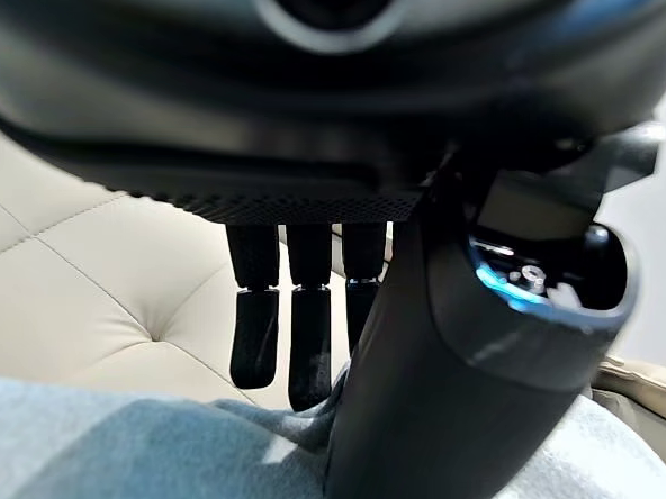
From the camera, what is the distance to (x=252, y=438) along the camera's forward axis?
9.2cm

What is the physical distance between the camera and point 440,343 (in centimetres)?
5.8

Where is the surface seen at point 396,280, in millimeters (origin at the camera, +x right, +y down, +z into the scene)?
(13, 6, 67)

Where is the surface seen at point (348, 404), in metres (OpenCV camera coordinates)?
(0.004, 0.036, 0.079)

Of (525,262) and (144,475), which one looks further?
(144,475)

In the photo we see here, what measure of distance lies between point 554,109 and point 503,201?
0.016 metres

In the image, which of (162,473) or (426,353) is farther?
(162,473)

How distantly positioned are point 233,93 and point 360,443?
75mm

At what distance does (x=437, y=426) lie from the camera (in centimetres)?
6.4

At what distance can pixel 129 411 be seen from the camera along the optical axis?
0.092m

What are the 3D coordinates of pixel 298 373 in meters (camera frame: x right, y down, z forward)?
(-0.013, 0.047, 0.130)

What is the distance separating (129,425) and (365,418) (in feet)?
0.201

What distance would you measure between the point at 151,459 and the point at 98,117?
3.05 inches

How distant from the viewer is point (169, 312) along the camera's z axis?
0.462 m

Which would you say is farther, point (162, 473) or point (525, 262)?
point (162, 473)

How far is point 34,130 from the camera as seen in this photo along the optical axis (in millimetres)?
63

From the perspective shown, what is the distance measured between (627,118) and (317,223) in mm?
68

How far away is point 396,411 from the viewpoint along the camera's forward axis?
0.068 metres

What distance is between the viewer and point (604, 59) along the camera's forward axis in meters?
0.049

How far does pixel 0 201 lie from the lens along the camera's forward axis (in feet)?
1.572
